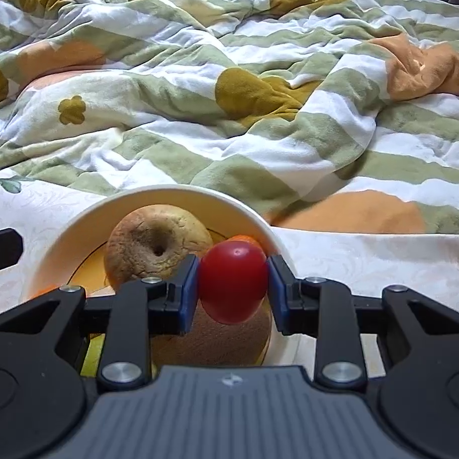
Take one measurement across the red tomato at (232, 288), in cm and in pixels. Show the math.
Real size ≈ 3.1 cm
Edge pixels: (232, 239), (232, 324)
Apparent size = 324 - 239 = 85 px
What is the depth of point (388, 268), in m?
0.25
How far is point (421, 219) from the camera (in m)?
0.41
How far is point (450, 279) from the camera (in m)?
0.23
